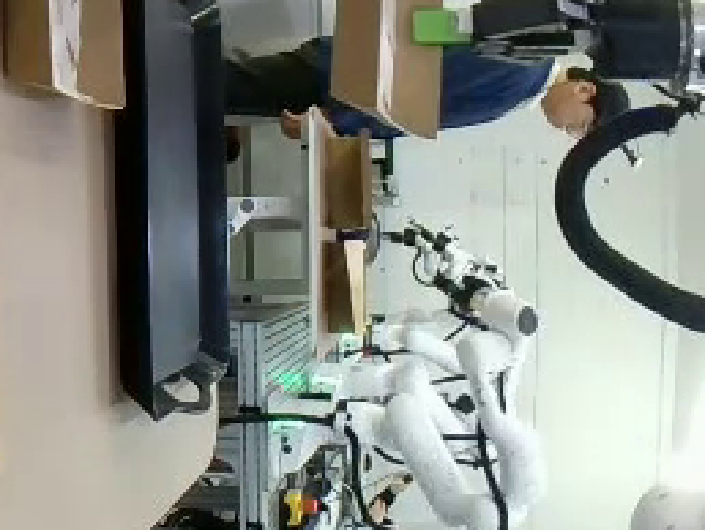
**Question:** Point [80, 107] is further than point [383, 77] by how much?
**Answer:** 11.8 cm.

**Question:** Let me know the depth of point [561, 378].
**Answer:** 463.1 cm.

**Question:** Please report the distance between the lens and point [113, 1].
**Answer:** 67.9 cm.

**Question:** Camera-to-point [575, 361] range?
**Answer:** 462.4 cm.

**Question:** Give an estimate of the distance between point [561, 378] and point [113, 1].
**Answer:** 417.9 cm.

